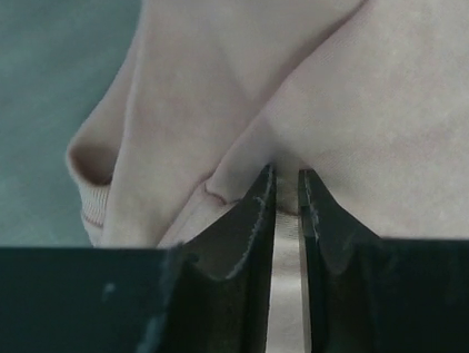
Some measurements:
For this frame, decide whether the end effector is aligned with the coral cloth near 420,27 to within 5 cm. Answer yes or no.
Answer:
No
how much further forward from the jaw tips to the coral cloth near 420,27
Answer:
19 mm
